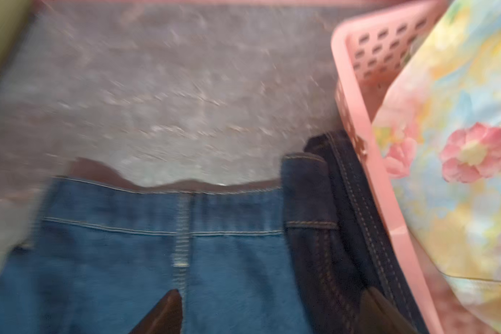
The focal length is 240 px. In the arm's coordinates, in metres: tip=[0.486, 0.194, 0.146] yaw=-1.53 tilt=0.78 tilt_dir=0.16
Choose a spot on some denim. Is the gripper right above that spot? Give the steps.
Denim: pixel (118, 245)
Spot straight below the gripper: (286, 276)
Gap right in the picture ≈ -0.157 m
Gap up in the picture ≈ 0.023 m
Picture right, in the arm's axes = (cos(yaw), sin(yaw)) = (cos(-1.53), sin(-1.53)) = (0.041, -0.999)
Picture up, in the arm's axes = (-sin(yaw), cos(yaw)) = (0.999, 0.041)
Move = gap right * picture right + gap up * picture up = -0.157 * (0.041, -0.999) + 0.023 * (0.999, 0.041) = (0.017, 0.158) m
New position = tip + move = (0.486, 0.194) + (0.017, 0.158) = (0.503, 0.352) m
Distance to move = sqrt(0.017^2 + 0.158^2) = 0.159 m
Lined up (within 0.02 m)? 0.159 >= 0.02, so no
